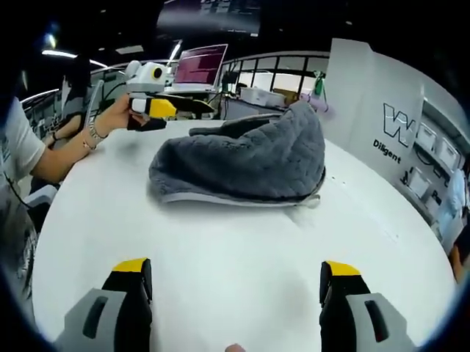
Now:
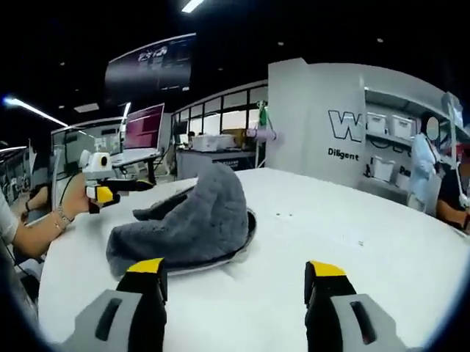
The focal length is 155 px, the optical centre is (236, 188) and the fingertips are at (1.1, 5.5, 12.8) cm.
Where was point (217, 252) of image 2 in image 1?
[286, 191]
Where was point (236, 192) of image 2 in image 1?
[318, 135]
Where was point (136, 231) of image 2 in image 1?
[201, 144]
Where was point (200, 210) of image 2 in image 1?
[288, 137]
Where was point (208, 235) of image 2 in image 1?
[283, 169]
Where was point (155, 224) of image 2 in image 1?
[230, 140]
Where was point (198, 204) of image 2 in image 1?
[288, 130]
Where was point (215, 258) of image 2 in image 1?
[284, 197]
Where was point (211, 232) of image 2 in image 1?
[287, 167]
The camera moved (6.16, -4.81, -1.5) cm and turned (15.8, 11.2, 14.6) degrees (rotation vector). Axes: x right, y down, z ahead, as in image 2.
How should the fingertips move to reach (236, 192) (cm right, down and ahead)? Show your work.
Match in image 1: (318, 135)
Lens distortion: too large to triangulate
Depth ~ 24.1 cm
Right of the camera = (x - centre x) * depth / focal length = (236 - 236) * 24.1 / 155 = 0.0 cm
Down from the camera = (y - centre y) * depth / focal length = (192 - 188) * 24.1 / 155 = 0.6 cm
From the fingertips = (right, down, depth) - fingertips = (0.0, 0.6, 24.1) - (1.1, 5.5, 12.8) = (-1.1, -4.9, 11.3) cm
Is that point where the fingertips would close? no
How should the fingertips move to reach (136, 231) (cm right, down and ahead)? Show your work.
Match in image 1: (201, 144)
Lens distortion: too large to triangulate
Depth ~ 17.8 cm
Right of the camera ~ -14.0 cm
Down from the camera ~ 6.1 cm
From the fingertips = (right, down, depth) - fingertips = (-14.0, 6.1, 17.8) - (1.1, 5.5, 12.8) = (-15.1, 0.6, 5.0) cm
Is that point where the fingertips would close? no
